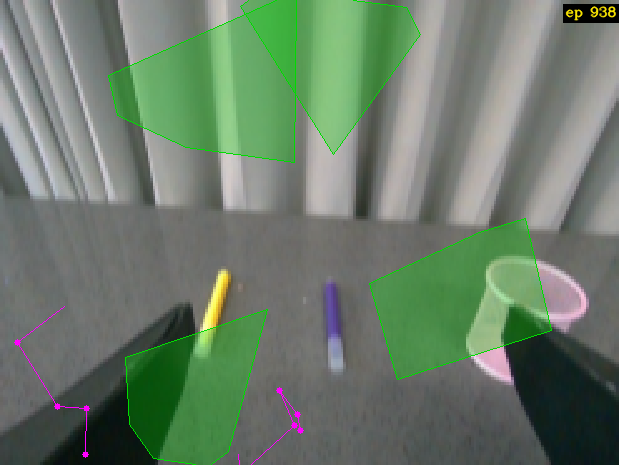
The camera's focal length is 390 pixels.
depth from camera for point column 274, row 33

Maybe 532 millimetres.

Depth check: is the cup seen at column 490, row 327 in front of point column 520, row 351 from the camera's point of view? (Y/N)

N.

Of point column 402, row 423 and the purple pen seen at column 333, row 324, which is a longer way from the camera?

The purple pen seen at column 333, row 324.

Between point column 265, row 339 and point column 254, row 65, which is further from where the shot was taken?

The farther one is point column 254, row 65.

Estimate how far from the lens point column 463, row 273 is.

It's 548 millimetres away.

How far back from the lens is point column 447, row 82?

Depth: 566 millimetres.

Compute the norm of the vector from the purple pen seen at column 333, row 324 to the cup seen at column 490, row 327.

approx 162 millimetres

